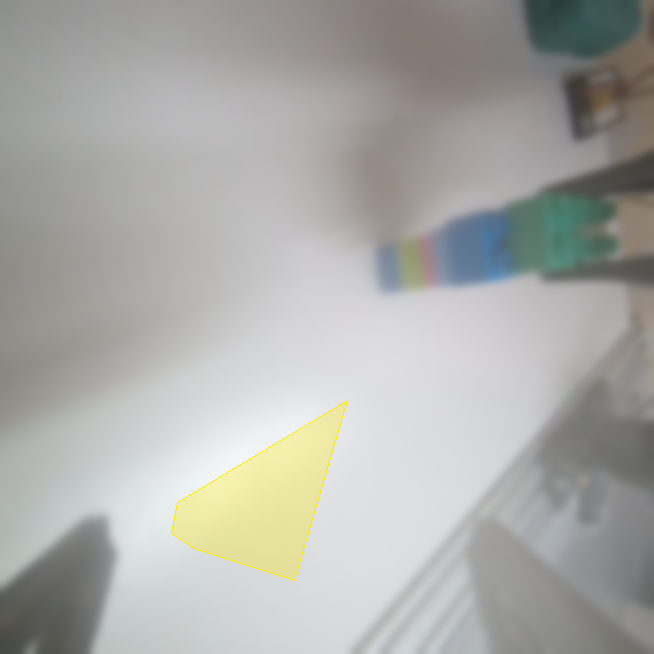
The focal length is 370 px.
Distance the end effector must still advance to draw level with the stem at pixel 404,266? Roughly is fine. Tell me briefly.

About 7 inches along the axis.

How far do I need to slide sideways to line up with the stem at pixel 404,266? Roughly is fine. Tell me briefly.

3 inches right or so.

